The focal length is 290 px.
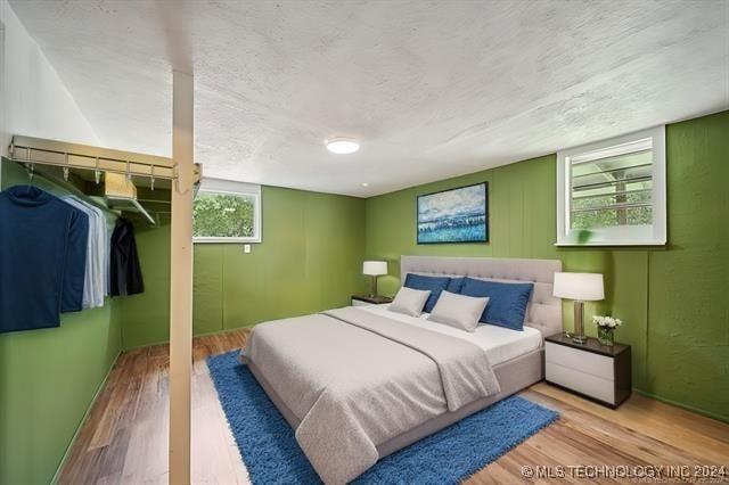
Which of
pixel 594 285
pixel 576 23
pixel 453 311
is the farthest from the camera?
pixel 453 311

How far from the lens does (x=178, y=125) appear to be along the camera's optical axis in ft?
4.95

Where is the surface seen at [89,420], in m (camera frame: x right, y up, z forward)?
(-2.06, -1.33, 2.15)

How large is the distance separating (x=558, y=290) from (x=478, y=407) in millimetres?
1267

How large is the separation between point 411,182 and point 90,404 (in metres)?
4.24

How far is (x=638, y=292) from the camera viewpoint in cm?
248

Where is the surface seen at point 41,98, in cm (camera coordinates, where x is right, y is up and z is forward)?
(-161, 72, 143)

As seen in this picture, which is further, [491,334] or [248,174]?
[248,174]

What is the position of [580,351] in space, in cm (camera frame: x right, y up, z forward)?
(184, -93, 246)

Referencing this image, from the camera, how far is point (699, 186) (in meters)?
2.21

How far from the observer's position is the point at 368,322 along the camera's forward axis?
2.98 meters

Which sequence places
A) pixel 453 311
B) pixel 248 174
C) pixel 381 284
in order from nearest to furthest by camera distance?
pixel 453 311, pixel 248 174, pixel 381 284

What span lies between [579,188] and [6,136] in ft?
13.0

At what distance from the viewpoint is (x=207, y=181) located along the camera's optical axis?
408 cm

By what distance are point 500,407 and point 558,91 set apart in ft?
7.67

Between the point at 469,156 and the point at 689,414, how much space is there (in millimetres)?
2781

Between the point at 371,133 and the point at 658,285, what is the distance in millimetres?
2709

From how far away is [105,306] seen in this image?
2697 millimetres

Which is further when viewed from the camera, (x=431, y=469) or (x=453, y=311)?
(x=453, y=311)

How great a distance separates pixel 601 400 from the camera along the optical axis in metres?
2.33

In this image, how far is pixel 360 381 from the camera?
1.74 m

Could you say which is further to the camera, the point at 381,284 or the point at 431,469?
the point at 381,284

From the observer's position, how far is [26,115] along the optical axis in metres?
1.31
